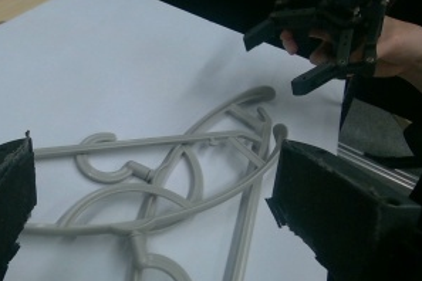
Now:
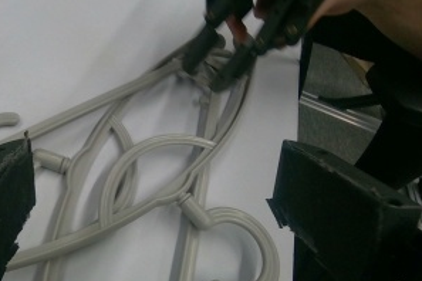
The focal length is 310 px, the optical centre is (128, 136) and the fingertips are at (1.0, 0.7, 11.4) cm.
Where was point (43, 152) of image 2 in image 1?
[135, 164]
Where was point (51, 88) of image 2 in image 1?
[139, 117]
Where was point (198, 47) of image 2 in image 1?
[253, 96]
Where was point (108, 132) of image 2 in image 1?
[181, 154]
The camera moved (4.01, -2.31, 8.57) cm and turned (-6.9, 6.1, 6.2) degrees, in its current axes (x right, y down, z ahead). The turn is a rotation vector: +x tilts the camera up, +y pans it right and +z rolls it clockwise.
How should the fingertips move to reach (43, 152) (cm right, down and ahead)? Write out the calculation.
Same point in image 1: (135, 164)
Lens distortion: small
With the camera's turn undone = (135, 164) rotated by (6.9, -6.1, -6.2) degrees = (103, 128)
Shift in x = 103 - 43 = 60 px
Pixels from centre = 103 - 128 = -25 px
Depth = (focal length * move right - pixels from centre * move ahead) / shift = (310 * 4.01 - (-25) * 8.57) / 60 = (1243.1 - (-214.25)) / 60 = 1457.35 / 60 = 24.3 cm
Right of the camera = (x - centre x) * depth / focal length = (43 - 128) * 24.3 / 310 = -6.7 cm
Down from the camera = (y - centre y) * depth / focal length = (152 - 136) * 24.3 / 310 = 1.3 cm
From the fingertips = (right, down, depth) - fingertips = (-6.7, 1.3, 24.3) - (1.0, 0.7, 11.4) = (-7.7, 0.6, 12.9) cm
Would closing now pinch that exact spot? no
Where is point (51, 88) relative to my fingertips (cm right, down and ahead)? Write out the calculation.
Same point in image 1: (139, 117)
Lens distortion: small
With the camera's turn undone = (139, 117) rotated by (6.9, -6.1, -6.2) degrees = (102, 80)
Shift in x = 102 - 51 = 51 px
Pixels from centre = 102 - 128 = -26 px
Depth = (focal length * move right - pixels from centre * move ahead) / shift = (310 * 4.01 - (-26) * 8.57) / 51 = (1243.1 - (-222.82)) / 51 = 1465.92 / 51 = 28.7 cm
Right of the camera = (x - centre x) * depth / focal length = (51 - 128) * 28.7 / 310 = -7.1 cm
Down from the camera = (y - centre y) * depth / focal length = (88 - 136) * 28.7 / 310 = -4.4 cm
From the fingertips = (right, down, depth) - fingertips = (-7.1, -4.4, 28.7) - (1.0, 0.7, 11.4) = (-8.1, -5.1, 17.3) cm
Would closing now pinch that exact spot? no
